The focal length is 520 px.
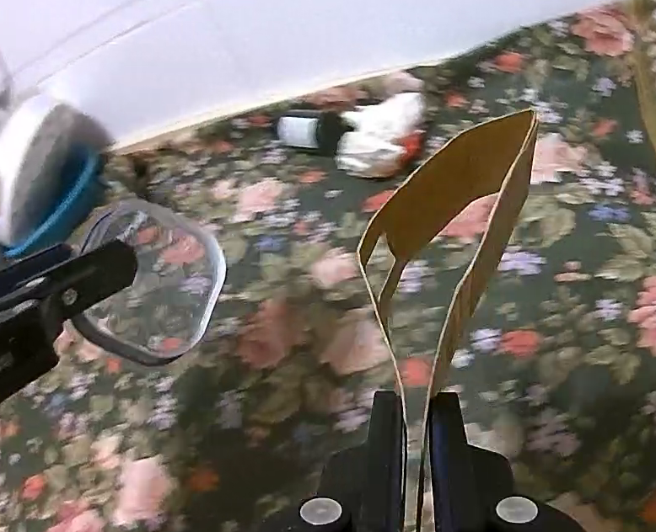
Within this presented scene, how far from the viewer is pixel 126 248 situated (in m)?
0.18

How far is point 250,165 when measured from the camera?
0.51 metres

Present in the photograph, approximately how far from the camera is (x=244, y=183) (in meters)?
0.50

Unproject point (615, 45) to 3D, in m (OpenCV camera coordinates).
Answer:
(0.226, -0.184, 0.344)

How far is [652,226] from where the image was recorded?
28.1 cm

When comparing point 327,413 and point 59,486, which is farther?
point 59,486

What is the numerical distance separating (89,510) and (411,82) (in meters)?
0.43

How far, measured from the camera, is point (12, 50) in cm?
52.6

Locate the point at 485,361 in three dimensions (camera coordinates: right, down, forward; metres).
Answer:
(0.087, 0.053, 0.274)

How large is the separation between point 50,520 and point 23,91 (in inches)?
20.85

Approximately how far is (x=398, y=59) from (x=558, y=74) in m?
0.14

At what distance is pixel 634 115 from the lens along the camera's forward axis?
0.30 metres

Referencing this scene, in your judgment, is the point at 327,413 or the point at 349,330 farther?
the point at 349,330

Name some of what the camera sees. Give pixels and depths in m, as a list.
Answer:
- cup (151, 284): 0.450 m
- brown paper bag (445, 178): 0.151 m

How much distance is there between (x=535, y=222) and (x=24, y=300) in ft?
0.98

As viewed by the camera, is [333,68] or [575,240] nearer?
[575,240]

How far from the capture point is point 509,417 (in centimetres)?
24.7

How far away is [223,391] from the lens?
33.7 cm
